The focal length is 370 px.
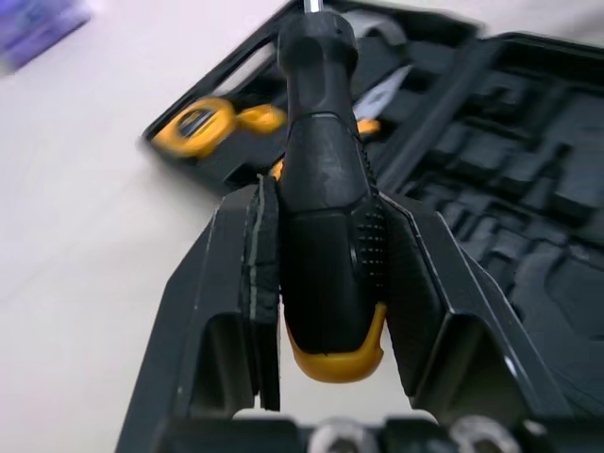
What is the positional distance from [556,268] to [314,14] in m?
0.192

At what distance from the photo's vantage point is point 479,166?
0.728 ft

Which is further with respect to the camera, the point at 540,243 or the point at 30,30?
the point at 30,30

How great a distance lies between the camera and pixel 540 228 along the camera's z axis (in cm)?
20.9

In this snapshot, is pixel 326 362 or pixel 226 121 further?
pixel 226 121

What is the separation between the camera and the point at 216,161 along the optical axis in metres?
0.273

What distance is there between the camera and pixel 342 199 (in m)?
0.079

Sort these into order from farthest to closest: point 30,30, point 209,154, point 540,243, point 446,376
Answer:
point 30,30
point 209,154
point 540,243
point 446,376

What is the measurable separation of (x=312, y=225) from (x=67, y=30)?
61.5 centimetres

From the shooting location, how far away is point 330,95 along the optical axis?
3.66 inches

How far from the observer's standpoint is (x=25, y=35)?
0.501 meters

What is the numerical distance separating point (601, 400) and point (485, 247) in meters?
0.087

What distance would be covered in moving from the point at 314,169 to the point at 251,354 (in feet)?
0.140

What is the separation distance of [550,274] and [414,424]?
19.8 cm

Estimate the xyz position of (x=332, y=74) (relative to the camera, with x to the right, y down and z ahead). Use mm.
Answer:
(8, -39, 95)

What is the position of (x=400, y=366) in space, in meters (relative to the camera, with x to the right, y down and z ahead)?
(0.019, 0.027, 0.071)

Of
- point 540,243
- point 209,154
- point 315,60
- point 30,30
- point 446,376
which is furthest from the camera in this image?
point 30,30

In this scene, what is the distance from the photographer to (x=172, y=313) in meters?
0.056

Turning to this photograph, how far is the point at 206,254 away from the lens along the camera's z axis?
0.063 metres

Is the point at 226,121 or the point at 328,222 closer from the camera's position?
the point at 328,222

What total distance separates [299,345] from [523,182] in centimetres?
19.6

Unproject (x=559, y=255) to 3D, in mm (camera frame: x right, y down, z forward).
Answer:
(145, 17, 205)

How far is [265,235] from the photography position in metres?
0.068
